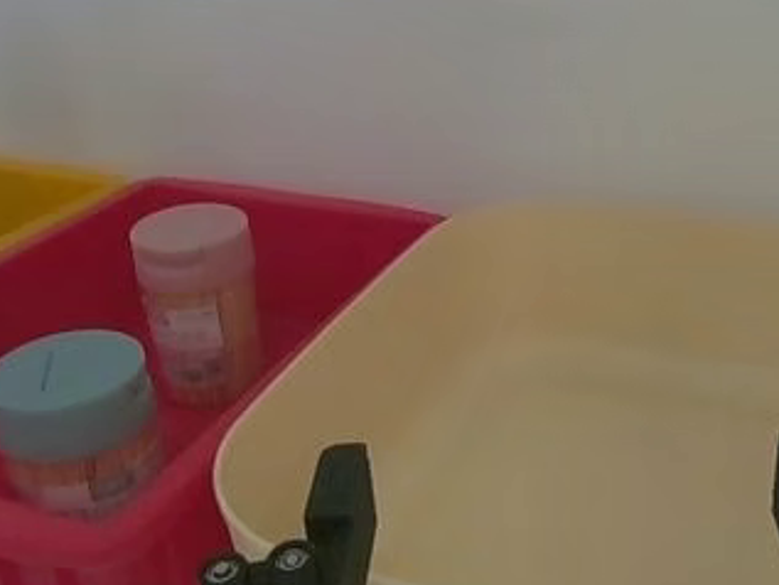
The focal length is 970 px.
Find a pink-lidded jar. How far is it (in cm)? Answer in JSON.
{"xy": [195, 259], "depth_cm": 40.5}
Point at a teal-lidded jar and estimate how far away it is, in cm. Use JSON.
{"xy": [70, 399], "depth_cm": 30.3}
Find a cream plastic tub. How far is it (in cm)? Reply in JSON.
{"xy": [571, 382], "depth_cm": 46.4}
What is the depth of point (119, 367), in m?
0.319
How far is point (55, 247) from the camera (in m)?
0.448
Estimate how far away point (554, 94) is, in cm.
46.7
